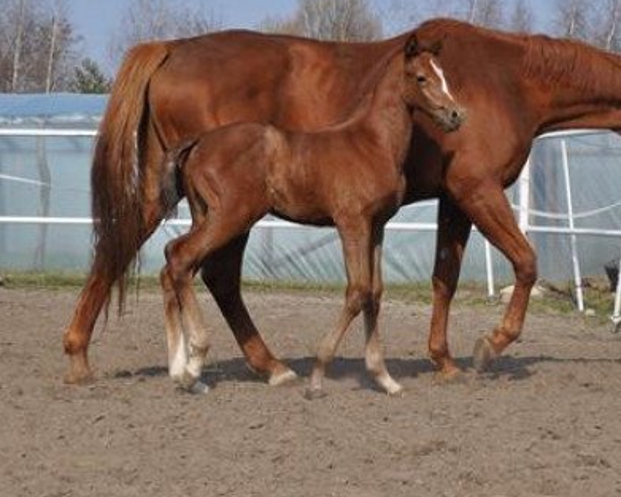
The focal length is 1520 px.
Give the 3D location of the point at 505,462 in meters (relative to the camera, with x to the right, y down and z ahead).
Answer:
(0.74, 0.81, 5.77)

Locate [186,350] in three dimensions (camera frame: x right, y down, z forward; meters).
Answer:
(-0.64, 0.52, 7.87)

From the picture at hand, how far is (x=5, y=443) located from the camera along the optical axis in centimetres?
628

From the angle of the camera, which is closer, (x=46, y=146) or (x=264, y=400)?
(x=264, y=400)

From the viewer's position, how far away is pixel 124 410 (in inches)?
278

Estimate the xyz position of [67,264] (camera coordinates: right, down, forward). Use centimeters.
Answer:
(-303, 20, 1906)

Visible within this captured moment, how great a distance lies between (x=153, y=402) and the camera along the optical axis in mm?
7330

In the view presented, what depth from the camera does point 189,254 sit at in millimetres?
7552

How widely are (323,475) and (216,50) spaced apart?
3.40 m

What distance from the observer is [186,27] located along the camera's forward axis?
42270 millimetres

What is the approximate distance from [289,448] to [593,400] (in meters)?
1.89

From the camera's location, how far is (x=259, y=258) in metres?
19.0

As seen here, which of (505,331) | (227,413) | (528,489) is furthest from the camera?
(505,331)

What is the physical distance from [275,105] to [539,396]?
2.20 metres

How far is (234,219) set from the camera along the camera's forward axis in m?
7.57

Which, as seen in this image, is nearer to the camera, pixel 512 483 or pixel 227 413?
pixel 512 483

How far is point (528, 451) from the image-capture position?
5966 mm

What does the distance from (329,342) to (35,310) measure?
5793 mm

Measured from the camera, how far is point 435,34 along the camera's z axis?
814 cm

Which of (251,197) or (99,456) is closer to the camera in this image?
(99,456)

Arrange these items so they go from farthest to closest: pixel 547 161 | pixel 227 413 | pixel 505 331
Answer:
1. pixel 547 161
2. pixel 505 331
3. pixel 227 413

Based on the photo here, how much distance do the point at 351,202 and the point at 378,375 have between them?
0.90 m

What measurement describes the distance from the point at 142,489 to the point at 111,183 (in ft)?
9.56
